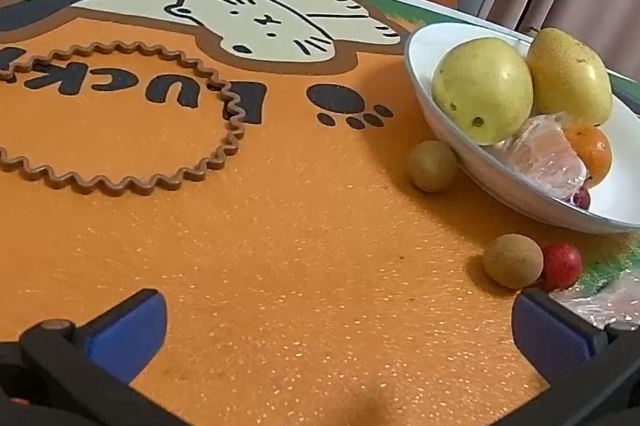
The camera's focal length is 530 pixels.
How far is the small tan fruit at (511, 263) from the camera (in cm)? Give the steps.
Physical size ~ 2.5 cm
Edges: (495, 280), (534, 241)
Size in pixels = sqrt((534 - 495)**2 + (280 - 241)**2) = 55 px
Depth = focal length * physical size / size in pixels = 530 * 2.5 / 55 = 24.1 cm
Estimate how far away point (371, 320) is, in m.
0.202
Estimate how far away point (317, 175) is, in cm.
25.9
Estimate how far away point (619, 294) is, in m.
0.233
